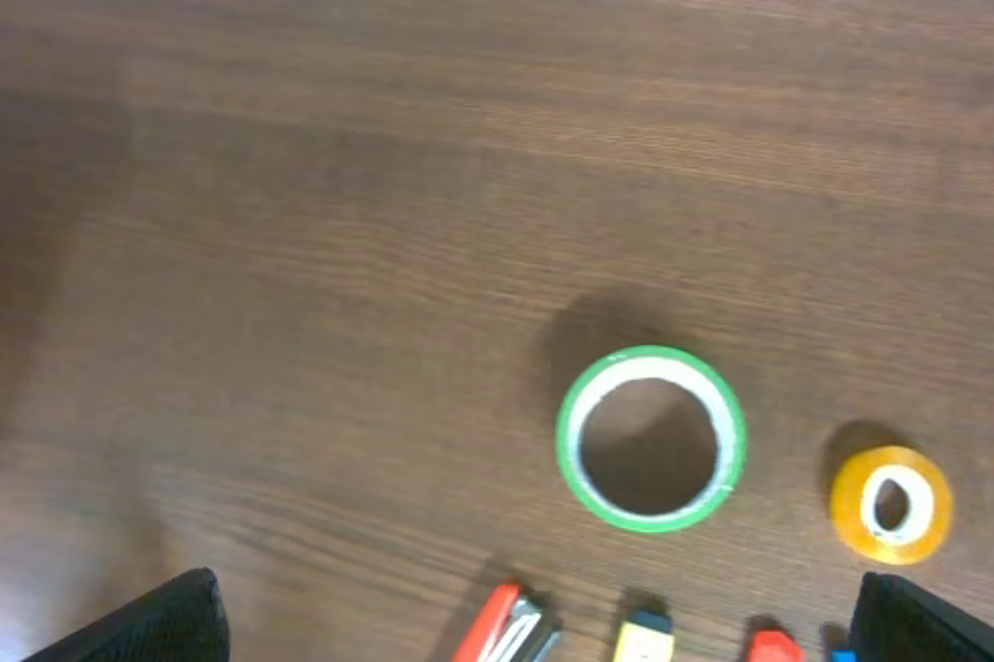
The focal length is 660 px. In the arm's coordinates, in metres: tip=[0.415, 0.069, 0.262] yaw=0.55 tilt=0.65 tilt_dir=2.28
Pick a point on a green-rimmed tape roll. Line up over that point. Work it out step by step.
Green-rimmed tape roll: pixel (647, 362)
Where the gripper would land: (607, 531)
Gap right in the picture ≈ 0.023 m
Gap up in the picture ≈ 0.083 m
Picture right, in the arm's axes = (cos(yaw), sin(yaw)) = (cos(0.55), sin(0.55)) = (0.853, 0.523)
Picture up, in the arm's axes = (-sin(yaw), cos(yaw)) = (-0.523, 0.853)
Move = gap right × picture right + gap up × picture up = 0.023 × (0.853, 0.523) + 0.083 × (-0.523, 0.853) = (-0.024, 0.083) m
Goal = tip + move = (0.415, 0.069) + (-0.024, 0.083) = (0.391, 0.152) m
Length of the move = √((-0.024)² + 0.083²) = 0.086 m
Lined up before the move (within 0.02 m)? 0.086 ≥ 0.02, so no
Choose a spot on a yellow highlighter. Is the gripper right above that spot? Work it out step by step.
Yellow highlighter: pixel (643, 652)
Where the gripper would land: (607, 531)
Gap right in the picture ≈ 0.018 m
Gap up in the picture ≈ -0.059 m
Picture right, in the arm's axes = (cos(yaw), sin(yaw)) = (cos(0.55), sin(0.55)) = (0.853, 0.523)
Picture up, in the arm's axes = (-sin(yaw), cos(yaw)) = (-0.523, 0.853)
Move = gap right × picture right + gap up × picture up = 0.018 × (0.853, 0.523) + (-0.059) × (-0.523, 0.853) = (0.046, -0.041) m
Goal = tip + move = (0.415, 0.069) + (0.046, -0.041) = (0.461, 0.028) m
Length of the move = √(0.046² + (-0.041)²) = 0.062 m
Lined up (within 0.02 m)? 0.062 ≥ 0.02, so no
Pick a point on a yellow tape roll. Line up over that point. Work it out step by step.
Yellow tape roll: pixel (905, 545)
Where the gripper would land: (607, 531)
Gap right in the picture ≈ 0.146 m
Gap up in the picture ≈ -0.005 m
Picture right, in the arm's axes = (cos(yaw), sin(yaw)) = (cos(0.55), sin(0.55)) = (0.853, 0.523)
Picture up, in the arm's axes = (-sin(yaw), cos(yaw)) = (-0.523, 0.853)
Move = gap right × picture right + gap up × picture up = 0.146 × (0.853, 0.523) + (-0.005) × (-0.523, 0.853) = (0.127, 0.072) m
Goal = tip + move = (0.415, 0.069) + (0.127, 0.072) = (0.542, 0.141) m
Length of the move = √(0.127² + 0.072²) = 0.146 m
Lined up before the move (within 0.02 m)? 0.146 ≥ 0.02, so no
